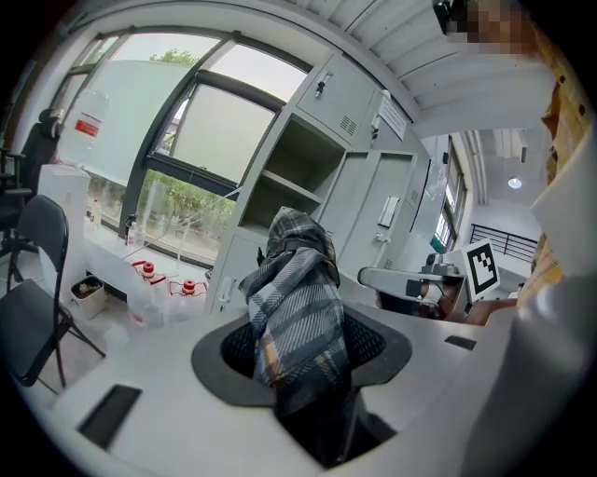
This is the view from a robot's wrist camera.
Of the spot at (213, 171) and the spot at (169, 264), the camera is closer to the spot at (169, 264).
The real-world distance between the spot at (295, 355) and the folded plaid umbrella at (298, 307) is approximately 2.7 cm.
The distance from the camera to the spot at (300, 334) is 7.0 cm.
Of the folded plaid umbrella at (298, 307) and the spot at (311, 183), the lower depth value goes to the folded plaid umbrella at (298, 307).
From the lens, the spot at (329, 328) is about 7.7 cm away.
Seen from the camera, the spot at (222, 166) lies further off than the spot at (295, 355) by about 93.5 cm.
